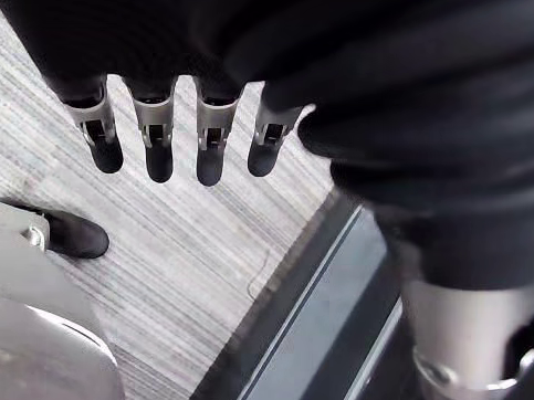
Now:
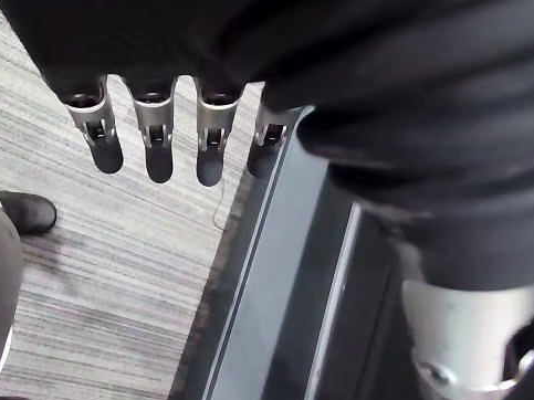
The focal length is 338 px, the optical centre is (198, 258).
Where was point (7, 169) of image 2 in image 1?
[78, 194]
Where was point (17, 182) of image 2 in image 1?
[82, 208]
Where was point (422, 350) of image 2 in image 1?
on the gripper
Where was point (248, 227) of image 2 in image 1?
[281, 307]
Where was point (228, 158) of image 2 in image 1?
[278, 233]
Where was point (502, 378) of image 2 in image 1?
on the gripper
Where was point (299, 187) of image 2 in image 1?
[341, 284]
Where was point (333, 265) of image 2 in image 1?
[354, 369]
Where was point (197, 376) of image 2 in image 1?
out of view
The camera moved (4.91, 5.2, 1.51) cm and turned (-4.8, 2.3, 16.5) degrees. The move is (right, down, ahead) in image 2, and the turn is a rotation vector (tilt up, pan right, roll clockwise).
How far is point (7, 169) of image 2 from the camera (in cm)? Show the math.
Match in image 1: (78, 194)
Lens distortion: small
With the camera's turn undone = (78, 194) rotated by (4.8, -2.3, -16.5) degrees = (43, 203)
Shift in x = 43 - 7 = 36 px
Pixels from centre = 43 - 198 = -155 px
Depth = (focal length · move right - pixels from centre · move ahead) / shift = (338 · 4.91 - (-155) · 1.51) / 36 = (1659.58 - (-234.05)) / 36 = 1893.63 / 36 = 52.6 cm
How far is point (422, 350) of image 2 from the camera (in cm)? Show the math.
Match in image 1: it moves with the camera, so can't triangulate
Depth ≈ 9.0 cm
